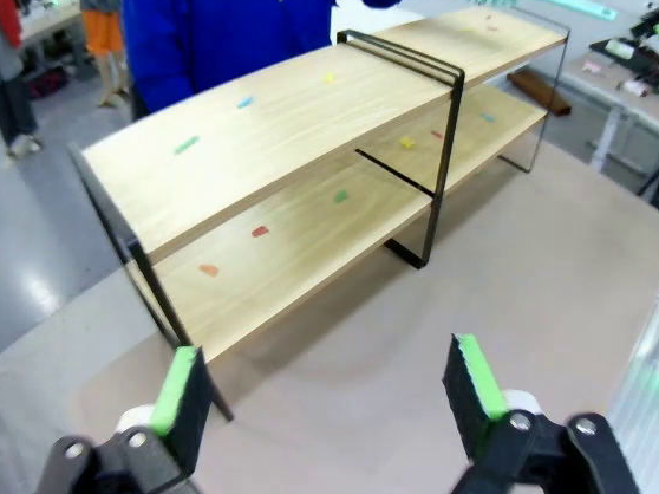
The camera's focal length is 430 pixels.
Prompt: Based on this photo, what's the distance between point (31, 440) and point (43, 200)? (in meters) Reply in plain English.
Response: Approximately 1.51m.

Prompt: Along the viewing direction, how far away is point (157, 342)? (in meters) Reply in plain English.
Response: Depth: 0.63m.

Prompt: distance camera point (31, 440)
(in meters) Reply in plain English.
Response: It's about 1.25m away.

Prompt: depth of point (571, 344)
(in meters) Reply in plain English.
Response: It's roughly 0.62m from the lens.

